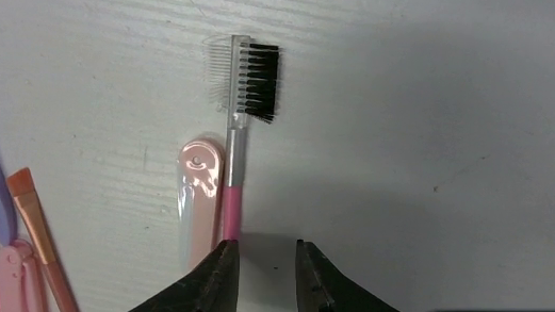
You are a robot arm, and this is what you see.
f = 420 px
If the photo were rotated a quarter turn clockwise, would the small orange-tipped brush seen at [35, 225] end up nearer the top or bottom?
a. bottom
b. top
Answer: b
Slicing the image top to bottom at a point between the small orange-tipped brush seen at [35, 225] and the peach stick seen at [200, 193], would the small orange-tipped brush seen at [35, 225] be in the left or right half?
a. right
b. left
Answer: b
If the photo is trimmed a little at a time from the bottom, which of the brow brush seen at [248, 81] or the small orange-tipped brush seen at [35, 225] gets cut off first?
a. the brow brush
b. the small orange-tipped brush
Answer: b
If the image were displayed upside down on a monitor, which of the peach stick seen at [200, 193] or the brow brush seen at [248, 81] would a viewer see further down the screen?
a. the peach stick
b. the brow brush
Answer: b
